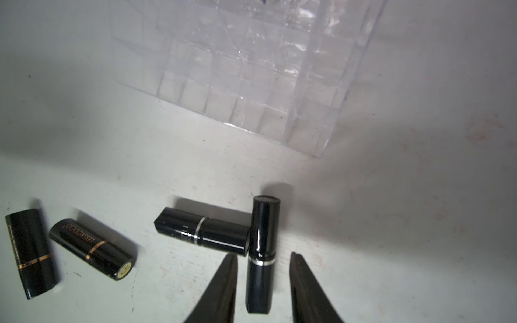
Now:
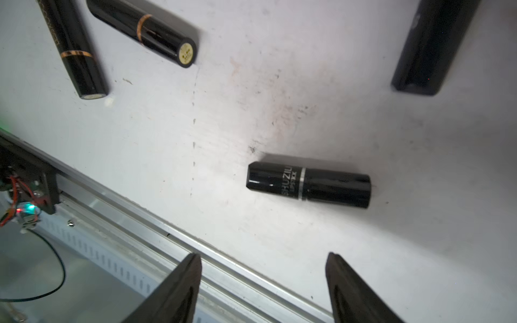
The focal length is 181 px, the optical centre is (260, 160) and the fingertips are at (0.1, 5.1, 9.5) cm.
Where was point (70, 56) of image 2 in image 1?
[27, 267]
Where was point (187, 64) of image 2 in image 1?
[124, 275]
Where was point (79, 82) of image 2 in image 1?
[30, 287]
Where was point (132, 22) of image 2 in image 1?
[85, 249]
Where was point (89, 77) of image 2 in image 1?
[41, 280]
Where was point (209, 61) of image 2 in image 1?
[145, 266]
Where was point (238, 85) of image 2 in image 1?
[167, 284]
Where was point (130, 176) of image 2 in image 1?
out of view
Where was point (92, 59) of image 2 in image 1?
[48, 259]
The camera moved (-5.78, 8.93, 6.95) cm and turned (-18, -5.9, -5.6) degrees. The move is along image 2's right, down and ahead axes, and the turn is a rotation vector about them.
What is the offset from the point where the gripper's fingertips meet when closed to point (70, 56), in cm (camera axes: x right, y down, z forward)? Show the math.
In image 1: (27, 267)
Lens distortion: small, but non-square pixels can throw off triangulation
Depth by eye ≈ 14.4 cm
Right of the camera ≈ -15.1 cm
Down from the camera ≈ -7.7 cm
Offset = (right, down, depth) - fingertips = (-15.1, -7.7, 14.4) - (0.1, 5.1, 9.5) = (-15.2, -12.8, 4.9) cm
Is that point where the fingertips would close? no
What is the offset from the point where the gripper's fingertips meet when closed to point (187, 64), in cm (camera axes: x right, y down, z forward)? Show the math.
In image 1: (124, 275)
Lens distortion: small, but non-square pixels can throw off triangulation
Depth by eye ≈ 12.3 cm
Right of the camera ≈ -4.9 cm
Down from the camera ≈ -6.1 cm
Offset = (right, down, depth) - fingertips = (-4.9, -6.1, 12.3) - (0.1, 5.1, 9.5) = (-5.0, -11.2, 2.8) cm
Is that point where the fingertips would close? no
